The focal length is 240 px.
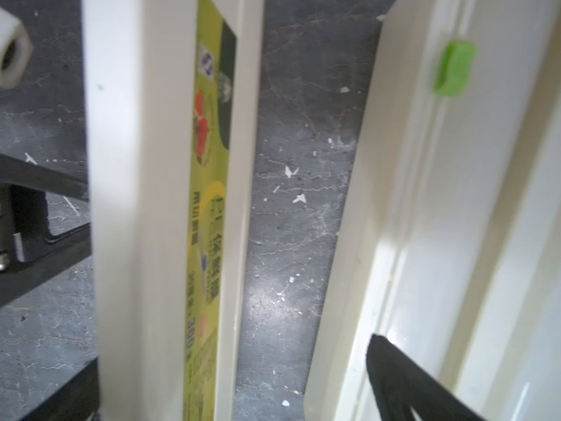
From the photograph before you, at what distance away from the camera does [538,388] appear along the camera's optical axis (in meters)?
0.156

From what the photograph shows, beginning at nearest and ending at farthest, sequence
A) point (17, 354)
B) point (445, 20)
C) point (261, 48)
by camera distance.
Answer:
1. point (445, 20)
2. point (261, 48)
3. point (17, 354)

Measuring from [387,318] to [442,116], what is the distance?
0.112 m

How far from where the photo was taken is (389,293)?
0.148 m

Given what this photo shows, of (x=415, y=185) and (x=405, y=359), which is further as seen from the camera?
(x=415, y=185)

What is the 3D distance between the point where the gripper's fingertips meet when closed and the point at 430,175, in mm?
121

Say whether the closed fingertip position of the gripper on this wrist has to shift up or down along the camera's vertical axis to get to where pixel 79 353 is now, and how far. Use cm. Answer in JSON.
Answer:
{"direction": "down", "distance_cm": 9.1}

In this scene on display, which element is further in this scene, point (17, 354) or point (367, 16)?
point (17, 354)

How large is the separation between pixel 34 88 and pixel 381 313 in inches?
12.54

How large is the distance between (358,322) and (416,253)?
0.170 ft

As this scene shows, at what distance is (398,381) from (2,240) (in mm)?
163

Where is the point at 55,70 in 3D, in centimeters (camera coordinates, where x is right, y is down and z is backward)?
(-19.2, -11.1, -18.4)

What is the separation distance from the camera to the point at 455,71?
0.123 meters

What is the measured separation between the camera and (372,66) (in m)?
0.196

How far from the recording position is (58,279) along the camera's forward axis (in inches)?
8.55

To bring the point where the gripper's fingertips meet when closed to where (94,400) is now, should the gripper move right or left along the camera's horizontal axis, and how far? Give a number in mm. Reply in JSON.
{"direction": "left", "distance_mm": 46}

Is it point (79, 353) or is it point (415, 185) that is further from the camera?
point (79, 353)

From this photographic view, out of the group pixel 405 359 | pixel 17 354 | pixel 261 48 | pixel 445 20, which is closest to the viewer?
pixel 405 359

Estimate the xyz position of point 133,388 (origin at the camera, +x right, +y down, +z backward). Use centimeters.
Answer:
(-4.1, 4.6, -6.3)

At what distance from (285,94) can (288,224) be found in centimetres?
10.3

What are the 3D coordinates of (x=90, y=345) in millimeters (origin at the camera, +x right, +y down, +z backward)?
(-201, 132, -231)

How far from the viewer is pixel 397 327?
0.508 ft

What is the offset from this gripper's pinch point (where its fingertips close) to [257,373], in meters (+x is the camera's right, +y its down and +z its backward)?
(-0.017, 0.105, -0.146)

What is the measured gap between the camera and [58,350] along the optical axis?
9.08 inches

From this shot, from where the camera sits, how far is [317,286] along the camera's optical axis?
0.743ft

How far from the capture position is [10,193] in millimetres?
94

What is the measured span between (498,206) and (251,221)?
16.5cm
